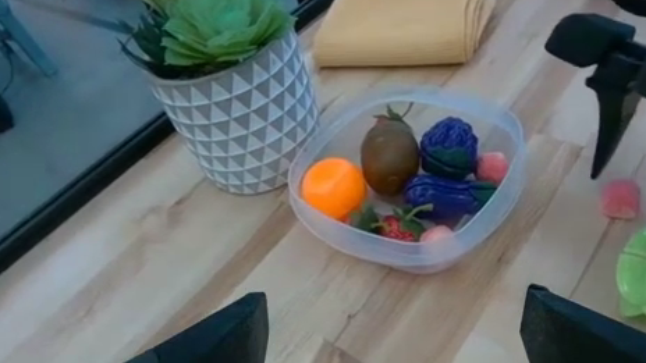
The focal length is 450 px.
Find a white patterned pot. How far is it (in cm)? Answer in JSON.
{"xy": [241, 110], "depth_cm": 35.9}
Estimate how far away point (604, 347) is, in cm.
7.5
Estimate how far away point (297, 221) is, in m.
0.401
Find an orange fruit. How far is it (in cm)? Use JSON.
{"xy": [334, 187], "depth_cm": 34.7}
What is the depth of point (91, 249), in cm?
43.1
